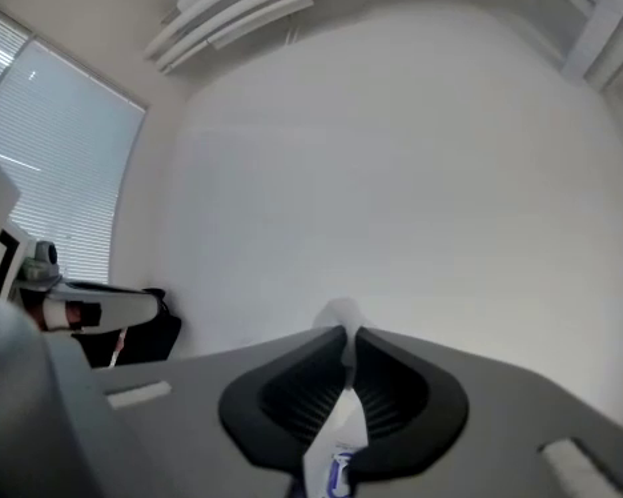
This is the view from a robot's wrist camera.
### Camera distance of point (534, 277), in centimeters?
The camera is 39.7 centimeters from point (534, 277).

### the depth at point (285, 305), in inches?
Point (285, 305) sits about 30.2 inches away.

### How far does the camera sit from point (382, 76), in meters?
I'd say 0.670 meters.

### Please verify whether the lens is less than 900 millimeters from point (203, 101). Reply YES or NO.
NO

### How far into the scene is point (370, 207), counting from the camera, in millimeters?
654 millimeters, roughly.

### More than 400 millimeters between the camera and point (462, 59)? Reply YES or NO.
YES

